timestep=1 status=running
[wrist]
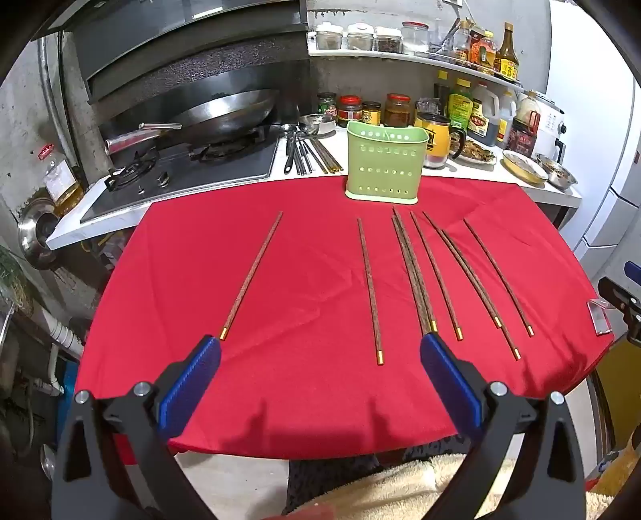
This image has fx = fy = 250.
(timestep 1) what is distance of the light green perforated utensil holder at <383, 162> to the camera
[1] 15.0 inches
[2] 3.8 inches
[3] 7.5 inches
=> [1] 15.0 inches
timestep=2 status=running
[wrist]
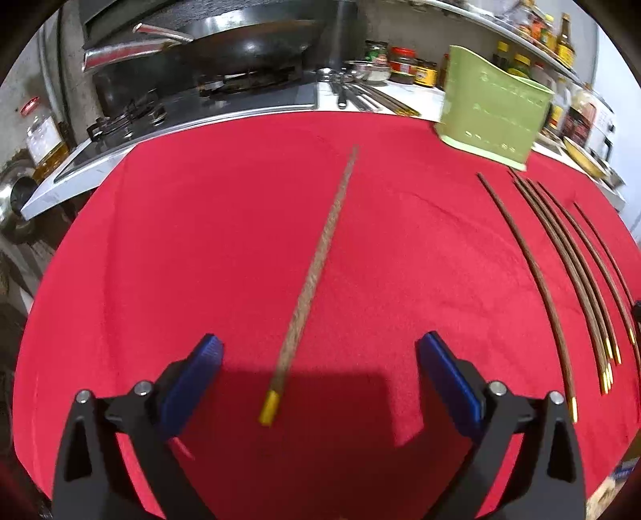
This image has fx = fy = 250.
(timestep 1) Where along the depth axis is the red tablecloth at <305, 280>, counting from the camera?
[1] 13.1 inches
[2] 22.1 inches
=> [1] 13.1 inches
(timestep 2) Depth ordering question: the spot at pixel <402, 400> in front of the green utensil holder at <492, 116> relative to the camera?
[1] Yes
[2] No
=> [1] Yes
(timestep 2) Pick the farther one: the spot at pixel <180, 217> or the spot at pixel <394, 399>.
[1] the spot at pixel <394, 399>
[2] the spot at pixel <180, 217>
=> [2] the spot at pixel <180, 217>
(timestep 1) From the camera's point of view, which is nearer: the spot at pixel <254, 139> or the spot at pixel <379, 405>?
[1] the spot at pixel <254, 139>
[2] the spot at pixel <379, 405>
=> [2] the spot at pixel <379, 405>
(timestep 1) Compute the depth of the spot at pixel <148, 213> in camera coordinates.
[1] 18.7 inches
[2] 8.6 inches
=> [1] 18.7 inches
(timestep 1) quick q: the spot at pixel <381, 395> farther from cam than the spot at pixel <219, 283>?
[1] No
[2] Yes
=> [1] No
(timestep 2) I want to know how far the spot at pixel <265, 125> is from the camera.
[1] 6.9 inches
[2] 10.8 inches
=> [2] 10.8 inches
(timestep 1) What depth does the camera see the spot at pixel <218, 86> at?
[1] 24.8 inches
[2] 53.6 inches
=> [1] 24.8 inches
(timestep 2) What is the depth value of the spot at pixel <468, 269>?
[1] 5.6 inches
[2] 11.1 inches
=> [1] 5.6 inches
